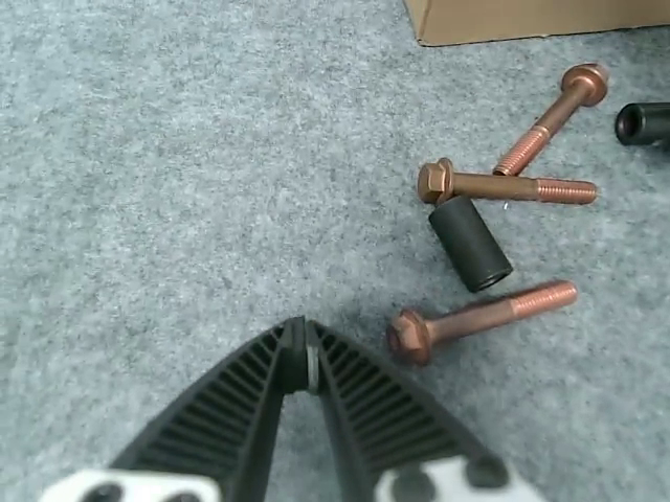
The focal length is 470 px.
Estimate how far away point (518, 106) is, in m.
0.23
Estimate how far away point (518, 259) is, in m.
0.19
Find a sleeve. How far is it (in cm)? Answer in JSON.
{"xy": [471, 243], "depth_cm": 17.6}
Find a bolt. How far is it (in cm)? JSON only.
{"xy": [482, 314], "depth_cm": 17.0}
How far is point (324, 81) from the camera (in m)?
0.23
